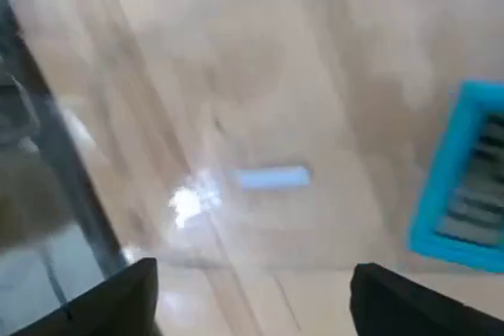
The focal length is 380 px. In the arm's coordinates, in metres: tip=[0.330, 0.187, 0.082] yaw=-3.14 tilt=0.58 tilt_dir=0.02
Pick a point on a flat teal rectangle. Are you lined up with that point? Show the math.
Flat teal rectangle: pixel (488, 176)
Going straight down, the gripper lands at: (346, 191)
Gap right in the picture ~ 0.053 m
Gap up in the picture ~ 0.017 m
Picture right, in the arm's axes = (cos(yaw), sin(yaw)) = (cos(-3.14), sin(-3.14)) = (-1.000, -0.002)
Picture up, in the arm's axes = (-sin(yaw), cos(yaw)) = (0.002, -1.000)
Move = gap right * picture right + gap up * picture up = 0.053 * (-1.000, -0.002) + 0.017 * (0.002, -1.000) = (-0.053, -0.017) m
Goal = tip + move = (0.330, 0.187) + (-0.053, -0.017) = (0.277, 0.170) m
Length of the move = sqrt((-0.053)**2 + (-0.017)**2) = 0.056 m
Lined up (within 0.02 m)? 0.056 >= 0.02, so no
